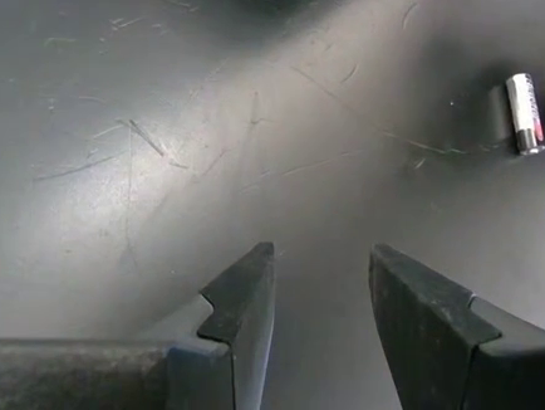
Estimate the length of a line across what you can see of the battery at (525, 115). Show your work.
Real size: about 5.2 cm
Edges: (518, 75), (533, 154)
Size in the image = sqrt((533 - 518)^2 + (154 - 75)^2) = 80 px
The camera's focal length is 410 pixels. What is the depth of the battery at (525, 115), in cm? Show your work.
Distance = focal length * real size / size in the image = 410 * 5.2 / 80 = 26.6 cm
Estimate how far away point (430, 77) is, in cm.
24.9
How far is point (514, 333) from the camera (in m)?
0.06
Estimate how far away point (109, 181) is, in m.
0.19
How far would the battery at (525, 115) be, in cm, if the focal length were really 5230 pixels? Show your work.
Distance = focal length * real size / size in the image = 5230 * 5.2 / 80 = 339.9 cm
